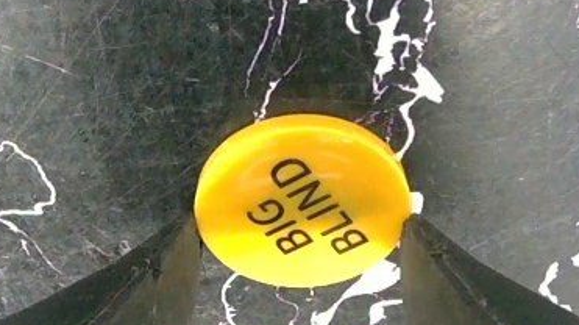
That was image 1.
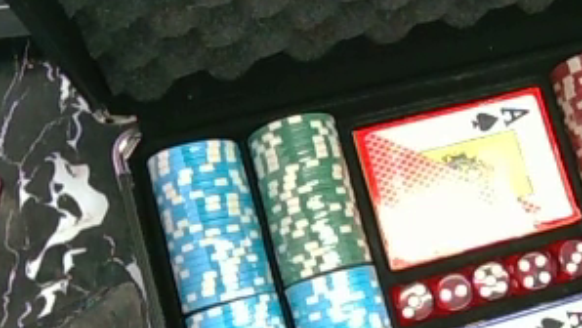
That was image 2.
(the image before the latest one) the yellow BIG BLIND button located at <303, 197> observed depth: 0.136 m
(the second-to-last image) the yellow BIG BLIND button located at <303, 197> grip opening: 0.049 m
